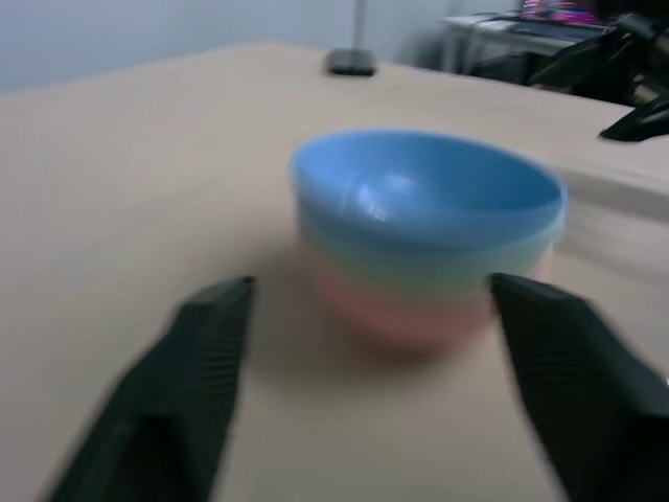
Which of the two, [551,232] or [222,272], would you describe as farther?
[222,272]

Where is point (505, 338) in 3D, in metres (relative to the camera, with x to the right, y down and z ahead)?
(0.040, 0.020, 0.095)

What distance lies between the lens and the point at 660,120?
0.294 m

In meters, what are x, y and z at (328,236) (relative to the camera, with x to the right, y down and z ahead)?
(-0.003, -0.007, 0.179)

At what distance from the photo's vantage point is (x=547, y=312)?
78mm

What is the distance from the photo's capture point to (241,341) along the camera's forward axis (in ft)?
0.296

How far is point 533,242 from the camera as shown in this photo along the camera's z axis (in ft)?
0.572

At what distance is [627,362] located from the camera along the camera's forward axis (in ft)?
0.212

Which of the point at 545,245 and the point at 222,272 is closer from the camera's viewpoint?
the point at 545,245

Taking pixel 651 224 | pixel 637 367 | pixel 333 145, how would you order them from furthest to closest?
pixel 651 224 > pixel 333 145 > pixel 637 367

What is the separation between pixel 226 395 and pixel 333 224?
105 millimetres

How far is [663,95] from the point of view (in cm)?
29.4

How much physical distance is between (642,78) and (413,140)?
0.202 meters

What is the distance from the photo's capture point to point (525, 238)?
0.171 metres

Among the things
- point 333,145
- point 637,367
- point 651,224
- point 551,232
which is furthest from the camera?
point 651,224

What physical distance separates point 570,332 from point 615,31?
0.354 metres

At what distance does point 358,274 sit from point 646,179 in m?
0.391

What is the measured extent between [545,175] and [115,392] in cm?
22.1

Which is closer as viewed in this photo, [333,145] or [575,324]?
[575,324]

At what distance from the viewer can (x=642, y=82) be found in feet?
1.020

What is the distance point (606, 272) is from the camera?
29.2 cm

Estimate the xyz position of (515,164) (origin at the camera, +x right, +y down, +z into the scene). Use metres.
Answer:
(0.104, -0.051, 0.235)

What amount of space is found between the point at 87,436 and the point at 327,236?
128mm
